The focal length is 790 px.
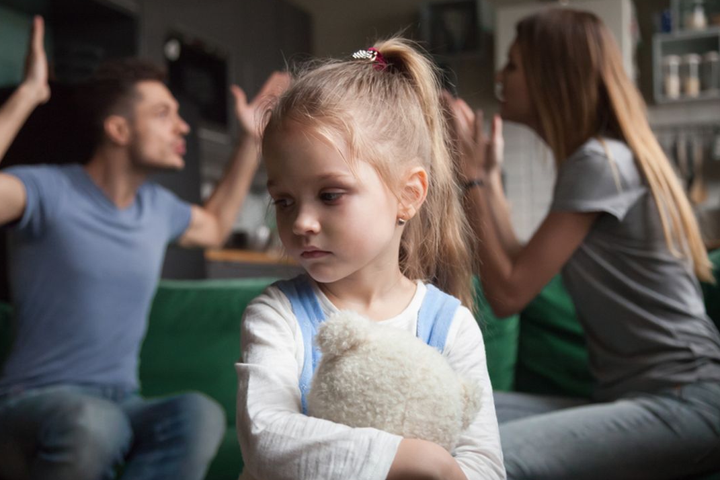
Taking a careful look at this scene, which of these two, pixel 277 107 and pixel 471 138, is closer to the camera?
pixel 277 107

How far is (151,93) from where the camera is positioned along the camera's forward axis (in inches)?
77.1

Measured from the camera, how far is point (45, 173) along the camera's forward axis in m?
1.75

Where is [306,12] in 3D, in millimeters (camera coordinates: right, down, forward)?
(-381, -1613, 5560)

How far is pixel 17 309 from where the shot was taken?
5.58 ft

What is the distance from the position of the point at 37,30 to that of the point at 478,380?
1330mm

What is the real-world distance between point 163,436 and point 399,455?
3.41 ft

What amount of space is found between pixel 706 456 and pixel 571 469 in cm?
25

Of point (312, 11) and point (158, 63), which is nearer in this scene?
point (158, 63)

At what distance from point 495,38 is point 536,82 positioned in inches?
141

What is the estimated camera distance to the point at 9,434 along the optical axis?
5.06 feet

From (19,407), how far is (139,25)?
2.43 meters

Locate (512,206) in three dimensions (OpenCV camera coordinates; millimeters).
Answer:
(989, -220, 5099)

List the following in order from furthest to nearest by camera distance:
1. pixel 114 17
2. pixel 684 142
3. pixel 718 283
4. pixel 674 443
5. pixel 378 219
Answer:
pixel 684 142 → pixel 114 17 → pixel 718 283 → pixel 674 443 → pixel 378 219

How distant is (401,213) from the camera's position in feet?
2.66

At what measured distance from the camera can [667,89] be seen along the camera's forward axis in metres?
4.60

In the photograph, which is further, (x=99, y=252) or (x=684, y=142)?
(x=684, y=142)

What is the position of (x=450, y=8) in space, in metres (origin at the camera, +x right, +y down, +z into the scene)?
(0.58, -1.48, 5.03)

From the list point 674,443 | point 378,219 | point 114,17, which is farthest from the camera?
point 114,17

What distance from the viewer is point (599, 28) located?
146 centimetres

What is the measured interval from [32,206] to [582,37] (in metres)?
1.17

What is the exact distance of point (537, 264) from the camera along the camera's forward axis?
1.32 meters

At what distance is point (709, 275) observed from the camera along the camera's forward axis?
143 centimetres
